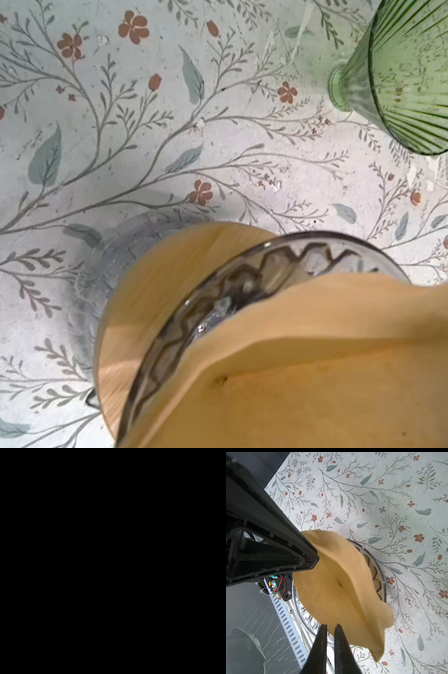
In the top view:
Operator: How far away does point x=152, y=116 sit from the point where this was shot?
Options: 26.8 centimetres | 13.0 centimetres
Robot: 26.8 centimetres
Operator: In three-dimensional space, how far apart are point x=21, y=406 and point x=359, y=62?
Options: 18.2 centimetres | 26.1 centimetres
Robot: 26.1 centimetres
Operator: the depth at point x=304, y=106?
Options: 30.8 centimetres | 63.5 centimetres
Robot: 30.8 centimetres
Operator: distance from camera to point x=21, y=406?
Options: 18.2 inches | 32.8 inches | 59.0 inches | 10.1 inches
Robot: 10.1 inches
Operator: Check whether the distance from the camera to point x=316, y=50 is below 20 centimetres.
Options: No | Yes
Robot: No
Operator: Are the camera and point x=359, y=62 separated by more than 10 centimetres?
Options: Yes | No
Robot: Yes
